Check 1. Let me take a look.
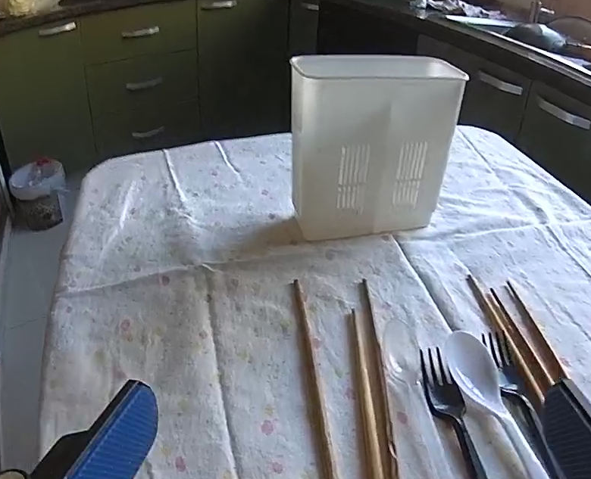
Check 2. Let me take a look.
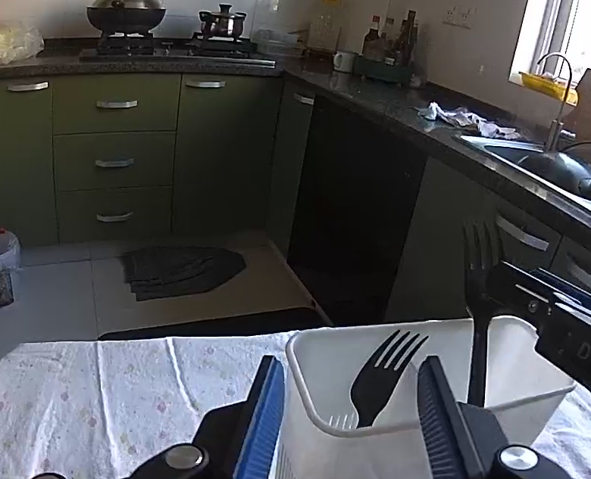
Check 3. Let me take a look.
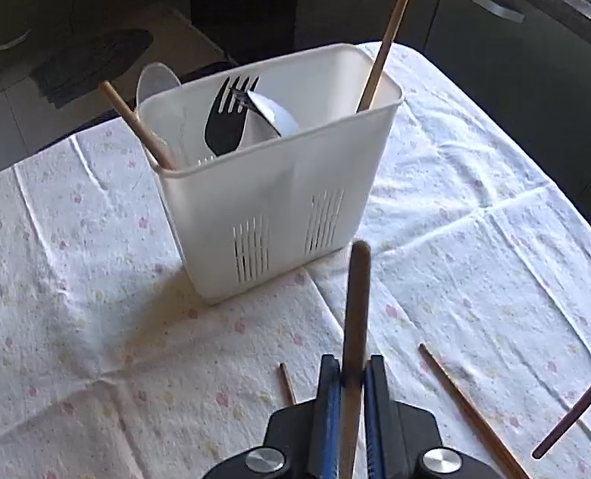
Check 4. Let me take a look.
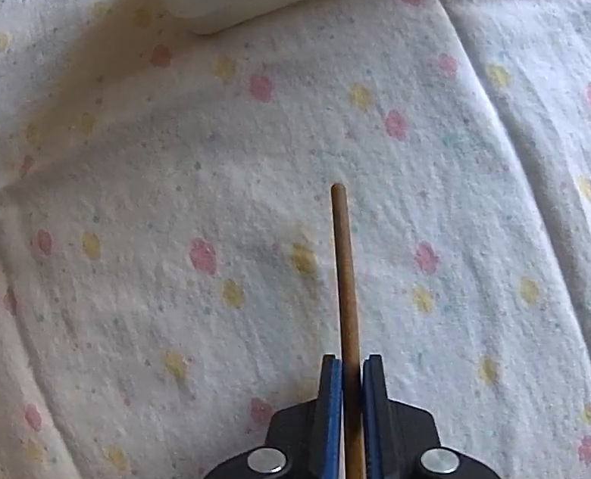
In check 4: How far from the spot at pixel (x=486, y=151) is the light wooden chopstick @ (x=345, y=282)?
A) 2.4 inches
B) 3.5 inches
A)
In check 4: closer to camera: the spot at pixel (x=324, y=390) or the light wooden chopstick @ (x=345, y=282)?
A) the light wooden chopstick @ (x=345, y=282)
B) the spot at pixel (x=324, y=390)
B)
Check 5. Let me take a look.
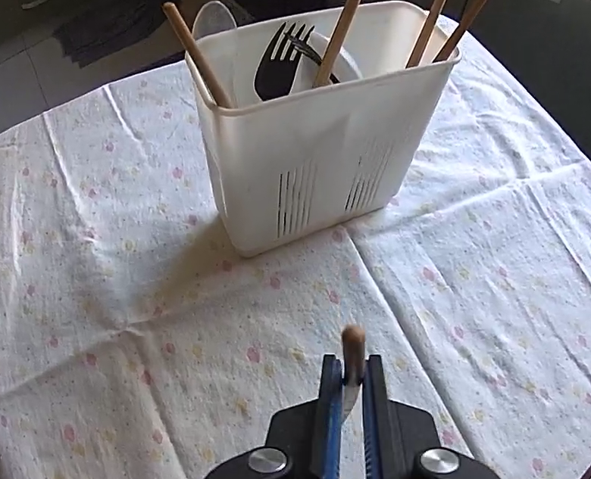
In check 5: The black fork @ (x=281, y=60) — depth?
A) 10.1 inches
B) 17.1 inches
A)
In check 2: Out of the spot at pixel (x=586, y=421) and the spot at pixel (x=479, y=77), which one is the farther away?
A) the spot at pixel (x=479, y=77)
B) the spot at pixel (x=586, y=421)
A)
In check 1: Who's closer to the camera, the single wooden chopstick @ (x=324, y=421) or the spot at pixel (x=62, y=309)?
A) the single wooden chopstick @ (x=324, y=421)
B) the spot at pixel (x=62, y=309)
A)
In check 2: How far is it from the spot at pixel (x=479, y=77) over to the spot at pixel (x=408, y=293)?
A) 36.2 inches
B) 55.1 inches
A)
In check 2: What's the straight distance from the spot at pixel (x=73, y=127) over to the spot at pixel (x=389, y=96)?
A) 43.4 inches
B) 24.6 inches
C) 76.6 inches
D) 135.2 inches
A)
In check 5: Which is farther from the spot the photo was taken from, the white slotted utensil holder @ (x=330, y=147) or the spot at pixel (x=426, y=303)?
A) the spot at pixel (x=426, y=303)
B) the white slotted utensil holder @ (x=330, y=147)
A)
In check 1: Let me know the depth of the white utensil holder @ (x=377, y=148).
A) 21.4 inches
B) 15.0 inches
B)
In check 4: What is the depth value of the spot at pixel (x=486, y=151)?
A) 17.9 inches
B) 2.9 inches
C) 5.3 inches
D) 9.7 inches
C)
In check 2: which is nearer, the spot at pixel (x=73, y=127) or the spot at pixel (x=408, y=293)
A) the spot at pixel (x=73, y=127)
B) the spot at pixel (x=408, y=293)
B)
